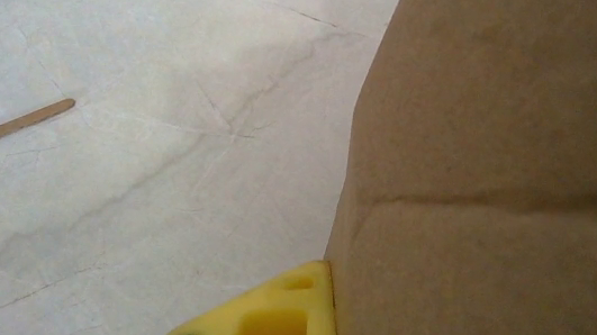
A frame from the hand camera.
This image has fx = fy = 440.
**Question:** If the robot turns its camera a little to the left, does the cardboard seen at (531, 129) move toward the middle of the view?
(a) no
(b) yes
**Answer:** a

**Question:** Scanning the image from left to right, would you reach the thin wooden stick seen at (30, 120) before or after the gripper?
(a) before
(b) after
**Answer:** a

